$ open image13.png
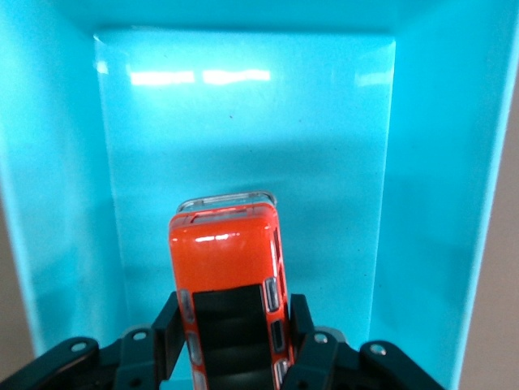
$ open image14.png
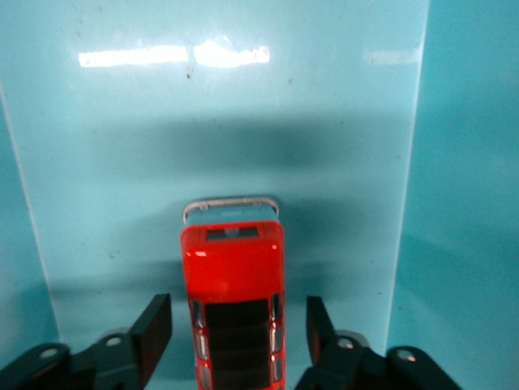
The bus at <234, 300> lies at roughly 141 millimetres from the camera.
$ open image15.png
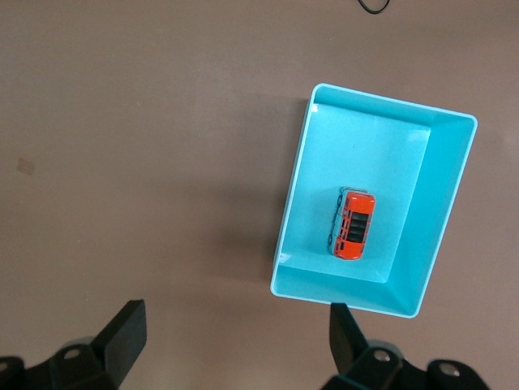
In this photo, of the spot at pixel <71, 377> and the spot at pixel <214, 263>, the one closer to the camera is the spot at pixel <71, 377>.
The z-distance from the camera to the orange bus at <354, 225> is 505 millimetres.
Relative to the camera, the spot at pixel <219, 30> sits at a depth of 504 millimetres.
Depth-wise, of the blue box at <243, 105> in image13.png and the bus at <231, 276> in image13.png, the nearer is the bus.
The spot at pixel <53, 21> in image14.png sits 144 millimetres from the camera.
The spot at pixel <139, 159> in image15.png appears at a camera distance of 541 millimetres.
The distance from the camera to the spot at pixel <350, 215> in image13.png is 259 millimetres.
